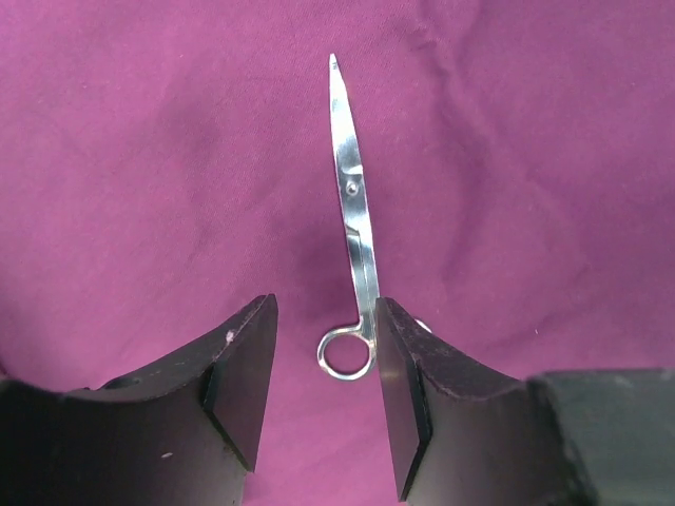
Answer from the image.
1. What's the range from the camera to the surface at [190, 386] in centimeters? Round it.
7 cm.
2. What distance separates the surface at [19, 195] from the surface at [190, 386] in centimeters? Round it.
14 cm.
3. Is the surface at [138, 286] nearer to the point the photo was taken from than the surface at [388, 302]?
No.
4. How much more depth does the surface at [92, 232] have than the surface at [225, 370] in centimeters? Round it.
8 cm.
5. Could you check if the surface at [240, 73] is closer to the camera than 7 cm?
No.
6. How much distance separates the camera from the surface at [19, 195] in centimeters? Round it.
16 cm.
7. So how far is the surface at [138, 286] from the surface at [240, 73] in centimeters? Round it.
10 cm.
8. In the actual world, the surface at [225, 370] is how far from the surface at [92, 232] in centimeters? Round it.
12 cm.
